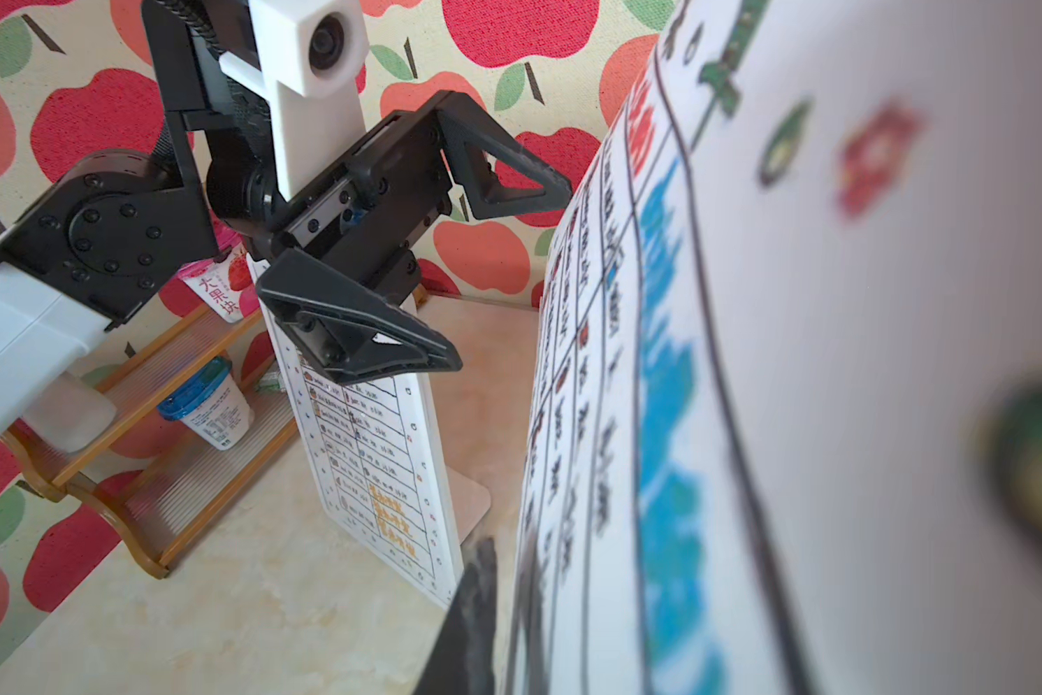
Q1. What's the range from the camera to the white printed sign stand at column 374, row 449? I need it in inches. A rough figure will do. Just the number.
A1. 17

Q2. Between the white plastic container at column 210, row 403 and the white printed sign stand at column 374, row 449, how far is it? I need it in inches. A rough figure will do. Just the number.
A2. 14

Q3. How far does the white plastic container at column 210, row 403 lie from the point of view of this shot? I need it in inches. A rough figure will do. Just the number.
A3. 25

